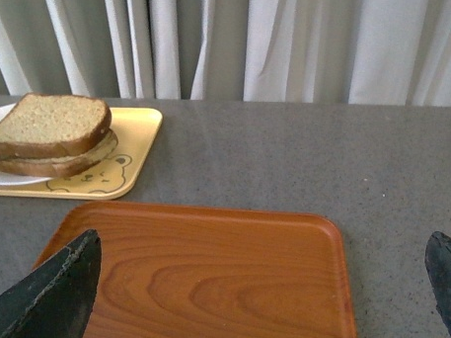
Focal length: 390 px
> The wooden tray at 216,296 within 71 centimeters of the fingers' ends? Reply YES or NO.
YES.
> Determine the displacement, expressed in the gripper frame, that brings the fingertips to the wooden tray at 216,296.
2.2 centimeters left, 22.7 centimeters down, 17.3 centimeters forward.
